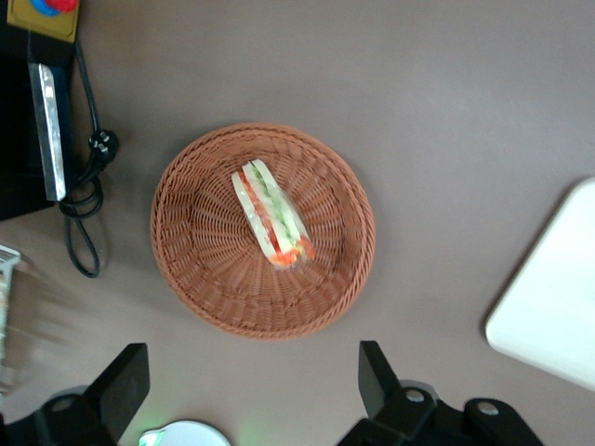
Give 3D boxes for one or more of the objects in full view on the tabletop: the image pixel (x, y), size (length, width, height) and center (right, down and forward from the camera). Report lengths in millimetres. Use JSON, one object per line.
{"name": "black power cable", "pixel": [103, 144], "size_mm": [306, 81, 32], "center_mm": [-290, -81, 506]}

